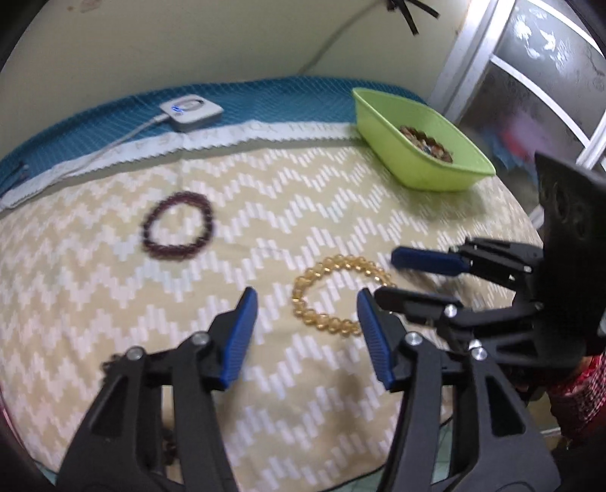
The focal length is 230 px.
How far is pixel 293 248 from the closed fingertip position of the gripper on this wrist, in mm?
40

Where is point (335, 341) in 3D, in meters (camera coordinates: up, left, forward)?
(-0.060, -0.017, 0.128)

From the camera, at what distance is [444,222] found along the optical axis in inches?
8.26

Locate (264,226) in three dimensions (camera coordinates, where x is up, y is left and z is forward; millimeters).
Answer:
(9, 29, 164)

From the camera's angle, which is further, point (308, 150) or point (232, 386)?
point (308, 150)

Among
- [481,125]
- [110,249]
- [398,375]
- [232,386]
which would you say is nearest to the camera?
[398,375]

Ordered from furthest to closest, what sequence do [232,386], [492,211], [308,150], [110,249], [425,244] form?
1. [492,211]
2. [308,150]
3. [425,244]
4. [110,249]
5. [232,386]

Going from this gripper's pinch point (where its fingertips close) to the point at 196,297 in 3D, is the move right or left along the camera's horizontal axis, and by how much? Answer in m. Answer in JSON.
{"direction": "left", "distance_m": 0.065}

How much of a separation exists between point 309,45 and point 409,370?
0.441 metres

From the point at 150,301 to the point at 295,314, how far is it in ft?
0.296

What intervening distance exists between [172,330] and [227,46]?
37.2cm

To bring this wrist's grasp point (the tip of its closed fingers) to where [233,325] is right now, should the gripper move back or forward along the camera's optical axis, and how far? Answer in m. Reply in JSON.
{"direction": "back", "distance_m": 0.043}

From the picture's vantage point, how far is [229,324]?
8.8 centimetres

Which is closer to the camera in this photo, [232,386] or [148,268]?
[232,386]

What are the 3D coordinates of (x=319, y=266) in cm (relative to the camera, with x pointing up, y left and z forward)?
(-1.8, -0.9, 15.4)

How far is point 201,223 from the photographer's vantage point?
0.506 ft

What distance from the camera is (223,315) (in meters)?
0.094

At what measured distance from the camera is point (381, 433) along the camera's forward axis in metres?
0.098

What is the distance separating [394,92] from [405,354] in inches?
21.04

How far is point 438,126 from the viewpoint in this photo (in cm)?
29.5

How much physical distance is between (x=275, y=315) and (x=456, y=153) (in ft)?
1.080

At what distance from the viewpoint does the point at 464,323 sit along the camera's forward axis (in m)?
0.088

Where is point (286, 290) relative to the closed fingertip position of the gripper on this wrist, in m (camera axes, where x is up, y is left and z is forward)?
(0.004, 0.012, 0.010)

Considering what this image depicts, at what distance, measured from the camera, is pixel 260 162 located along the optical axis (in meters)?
0.200

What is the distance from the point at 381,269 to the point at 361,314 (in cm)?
6.1

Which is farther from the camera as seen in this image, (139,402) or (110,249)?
(110,249)

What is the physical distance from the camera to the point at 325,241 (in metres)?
0.167
